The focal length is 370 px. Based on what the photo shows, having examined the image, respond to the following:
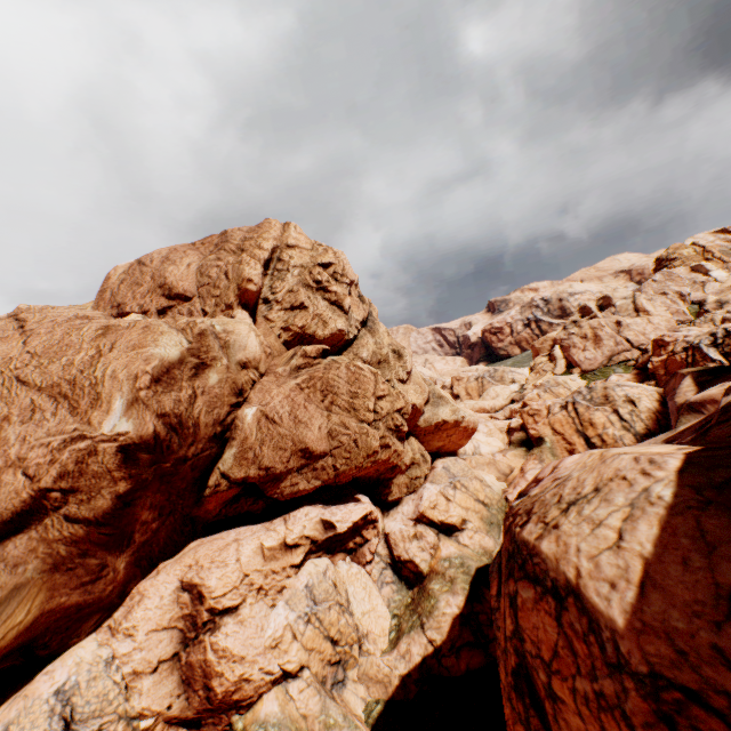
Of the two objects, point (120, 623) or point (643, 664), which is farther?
point (120, 623)

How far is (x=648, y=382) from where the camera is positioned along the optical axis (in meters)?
37.6

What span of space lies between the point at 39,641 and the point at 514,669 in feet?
63.2

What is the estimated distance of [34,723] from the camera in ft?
46.6

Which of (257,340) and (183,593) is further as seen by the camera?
(257,340)

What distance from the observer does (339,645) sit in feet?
70.8

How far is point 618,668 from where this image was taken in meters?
6.76

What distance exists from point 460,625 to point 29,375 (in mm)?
25813

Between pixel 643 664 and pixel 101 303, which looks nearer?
pixel 643 664

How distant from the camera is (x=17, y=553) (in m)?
14.0

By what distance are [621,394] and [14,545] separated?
138ft

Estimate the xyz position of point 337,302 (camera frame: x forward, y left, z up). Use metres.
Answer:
(30.41, 2.33, 5.27)

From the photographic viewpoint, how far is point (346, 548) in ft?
86.4

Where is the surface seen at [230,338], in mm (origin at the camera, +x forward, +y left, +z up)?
(23922, 8859, 1757)

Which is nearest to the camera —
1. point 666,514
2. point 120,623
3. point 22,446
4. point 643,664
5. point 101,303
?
point 643,664

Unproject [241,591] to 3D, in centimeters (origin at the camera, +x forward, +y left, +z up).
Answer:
(1986, 673, -1226)

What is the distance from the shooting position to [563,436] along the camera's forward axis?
3478 centimetres

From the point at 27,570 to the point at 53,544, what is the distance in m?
1.06

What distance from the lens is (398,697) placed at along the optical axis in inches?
803

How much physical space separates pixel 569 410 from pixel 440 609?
22.4 m

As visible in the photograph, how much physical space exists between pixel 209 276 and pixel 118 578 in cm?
2005

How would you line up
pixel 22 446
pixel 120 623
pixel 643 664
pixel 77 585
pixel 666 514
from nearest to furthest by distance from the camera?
1. pixel 643 664
2. pixel 666 514
3. pixel 22 446
4. pixel 77 585
5. pixel 120 623

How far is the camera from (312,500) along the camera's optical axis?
26.0 metres
